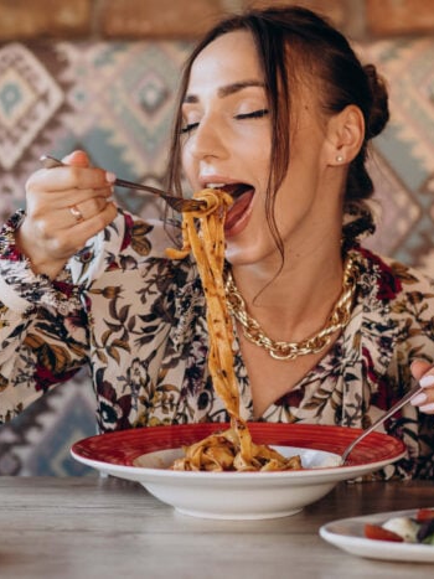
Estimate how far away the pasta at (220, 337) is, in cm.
146.1
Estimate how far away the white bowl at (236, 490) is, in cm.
118.6
